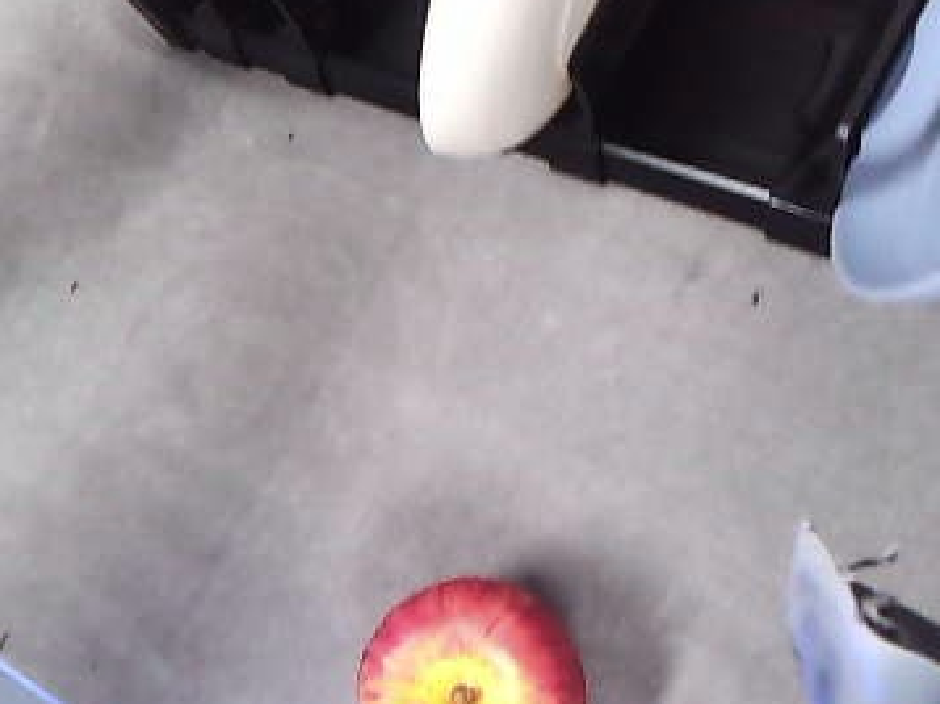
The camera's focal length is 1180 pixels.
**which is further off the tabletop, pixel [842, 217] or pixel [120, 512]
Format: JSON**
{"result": "pixel [842, 217]"}

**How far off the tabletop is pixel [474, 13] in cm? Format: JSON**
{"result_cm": 15.4}

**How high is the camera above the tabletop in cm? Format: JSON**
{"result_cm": 41.4}

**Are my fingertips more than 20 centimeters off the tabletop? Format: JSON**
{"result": true}

